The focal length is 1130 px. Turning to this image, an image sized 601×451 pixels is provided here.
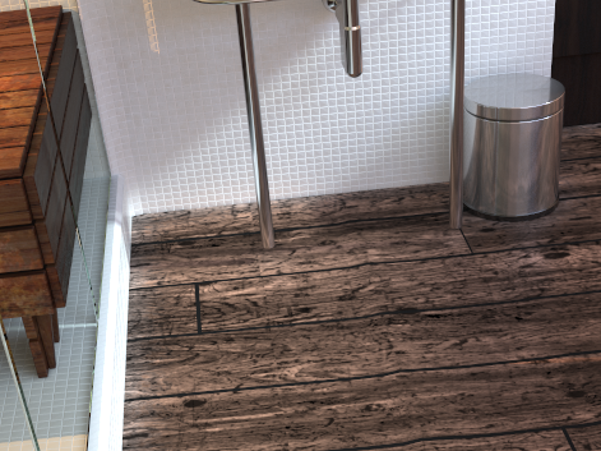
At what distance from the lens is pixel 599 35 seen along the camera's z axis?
293cm

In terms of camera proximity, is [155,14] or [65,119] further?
[155,14]

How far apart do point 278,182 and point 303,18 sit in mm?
412

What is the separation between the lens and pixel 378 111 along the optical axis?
2.70 meters

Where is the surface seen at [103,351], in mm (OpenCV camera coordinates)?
(-352, 226, 1998)

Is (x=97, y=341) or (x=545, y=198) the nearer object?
(x=97, y=341)

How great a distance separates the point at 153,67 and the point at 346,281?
2.18ft

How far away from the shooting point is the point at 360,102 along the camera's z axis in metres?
2.68

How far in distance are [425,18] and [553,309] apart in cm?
74

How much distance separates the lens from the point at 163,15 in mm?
2522

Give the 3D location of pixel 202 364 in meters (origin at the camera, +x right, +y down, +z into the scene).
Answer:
(-0.19, 0.27, 2.17)

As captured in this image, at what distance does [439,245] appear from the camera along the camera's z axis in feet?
8.29

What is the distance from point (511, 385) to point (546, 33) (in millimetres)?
949

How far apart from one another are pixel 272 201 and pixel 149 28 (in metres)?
0.53

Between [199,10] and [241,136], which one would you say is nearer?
[199,10]

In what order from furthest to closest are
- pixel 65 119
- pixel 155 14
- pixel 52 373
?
pixel 155 14 > pixel 65 119 > pixel 52 373

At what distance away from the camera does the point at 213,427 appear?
1993 mm

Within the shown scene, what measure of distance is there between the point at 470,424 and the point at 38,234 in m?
0.84

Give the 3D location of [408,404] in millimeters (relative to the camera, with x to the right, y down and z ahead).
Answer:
(193, 319, 2021)

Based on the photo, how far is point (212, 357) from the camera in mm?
2191

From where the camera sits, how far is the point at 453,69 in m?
2.32

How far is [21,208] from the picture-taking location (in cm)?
146

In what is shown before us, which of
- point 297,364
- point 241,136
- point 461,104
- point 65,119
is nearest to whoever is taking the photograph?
point 65,119
